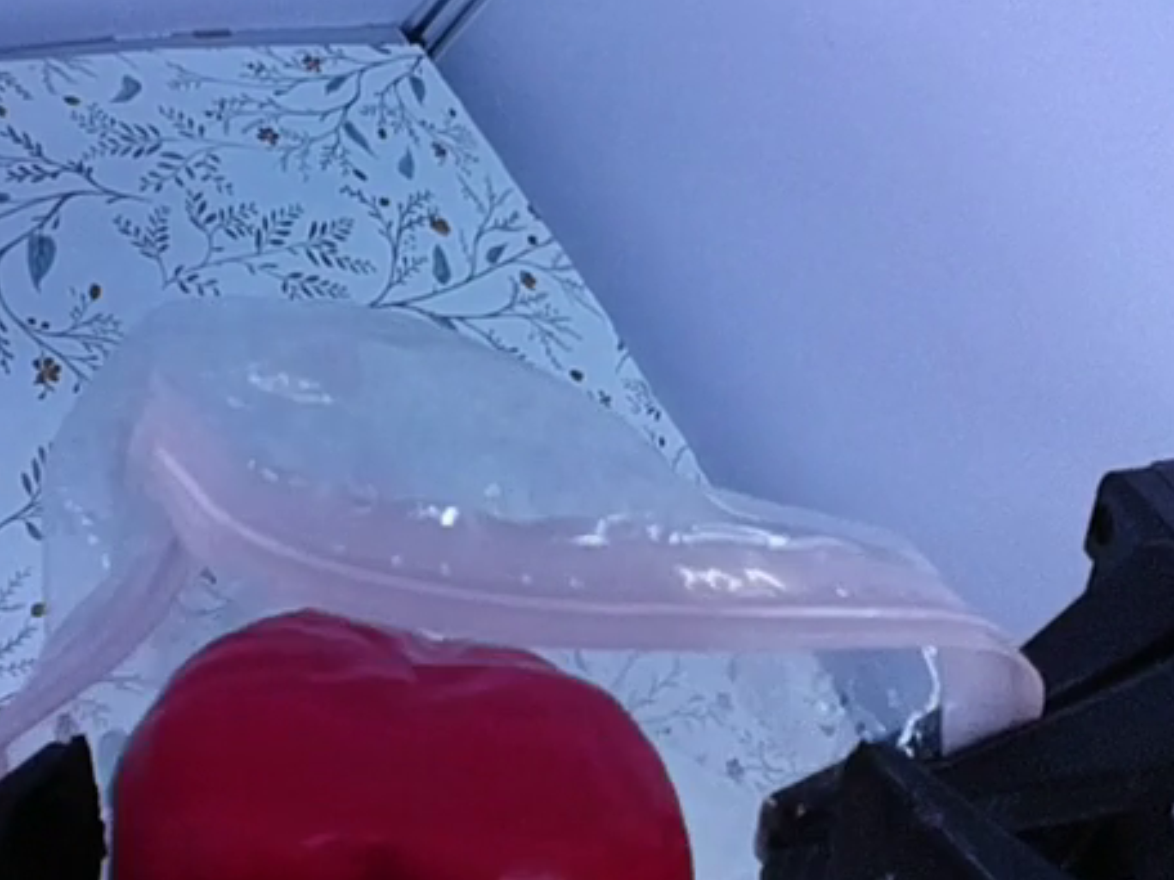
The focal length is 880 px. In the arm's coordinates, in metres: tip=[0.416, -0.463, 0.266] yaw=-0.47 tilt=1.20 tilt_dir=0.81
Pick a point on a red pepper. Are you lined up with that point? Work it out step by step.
Red pepper: at (356, 806)
Going straight down, the gripper lands at: (468, 802)
Error right in the image ≈ -0.017 m
Error up in the image ≈ -0.003 m
Image right, in the arm's axes = (cos(yaw), sin(yaw)) = (cos(-0.47), sin(-0.47)) = (0.892, -0.453)
Image up, in the arm's axes = (-sin(yaw), cos(yaw)) = (0.453, 0.892)
Move = error right × image right + error up × image up = -0.017 × (0.892, -0.453) + (-0.003) × (0.453, 0.892) = (-0.017, 0.005) m
Target = tip + move = (0.416, -0.463) + (-0.017, 0.005) = (0.399, -0.458) m
Length of the move = √((-0.017)² + 0.005²) = 0.018 m
Lined up (within 0.02 m)? 0.018 < 0.02, so yes
